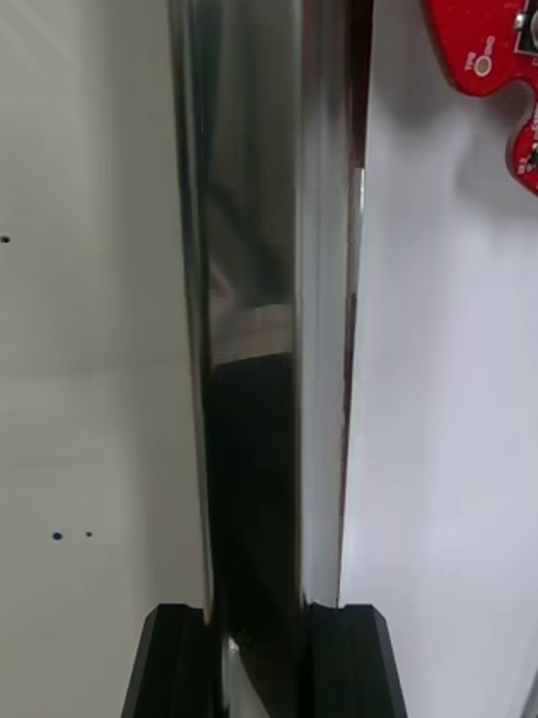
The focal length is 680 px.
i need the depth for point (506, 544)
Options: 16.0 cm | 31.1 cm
16.0 cm

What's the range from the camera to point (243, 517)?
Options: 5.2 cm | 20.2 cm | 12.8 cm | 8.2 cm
8.2 cm

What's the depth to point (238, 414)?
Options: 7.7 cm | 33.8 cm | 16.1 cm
7.7 cm

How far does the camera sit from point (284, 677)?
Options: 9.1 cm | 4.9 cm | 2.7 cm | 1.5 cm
9.1 cm

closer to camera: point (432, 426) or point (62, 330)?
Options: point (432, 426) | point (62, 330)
point (62, 330)

